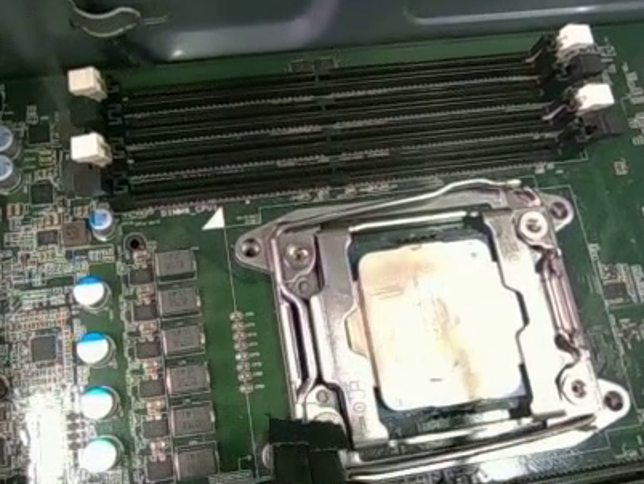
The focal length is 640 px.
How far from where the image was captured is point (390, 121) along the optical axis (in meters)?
0.199

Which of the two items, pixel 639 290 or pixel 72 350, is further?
pixel 639 290

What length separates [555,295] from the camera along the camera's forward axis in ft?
0.617

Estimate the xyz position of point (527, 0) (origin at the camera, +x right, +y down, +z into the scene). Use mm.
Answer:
(65, -77, 203)

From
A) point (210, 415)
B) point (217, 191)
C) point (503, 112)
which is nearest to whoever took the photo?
point (210, 415)

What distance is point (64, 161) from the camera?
0.594 ft

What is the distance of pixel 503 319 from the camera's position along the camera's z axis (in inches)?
7.16

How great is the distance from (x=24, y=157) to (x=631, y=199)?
187 mm

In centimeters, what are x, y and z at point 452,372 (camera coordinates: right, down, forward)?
(3.5, 3.5, 17.5)

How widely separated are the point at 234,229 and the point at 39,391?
69 mm

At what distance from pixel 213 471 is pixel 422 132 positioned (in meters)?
0.115

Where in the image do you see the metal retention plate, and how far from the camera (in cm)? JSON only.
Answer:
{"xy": [292, 295], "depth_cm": 17.7}

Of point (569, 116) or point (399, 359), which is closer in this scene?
point (399, 359)

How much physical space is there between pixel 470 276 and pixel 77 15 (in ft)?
0.430

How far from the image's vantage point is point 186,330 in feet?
0.548

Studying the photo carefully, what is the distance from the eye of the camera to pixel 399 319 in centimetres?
17.7

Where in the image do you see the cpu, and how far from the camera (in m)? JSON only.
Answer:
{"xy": [446, 318], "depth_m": 0.179}

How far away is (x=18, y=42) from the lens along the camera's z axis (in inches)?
6.74

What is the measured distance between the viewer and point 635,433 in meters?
0.187
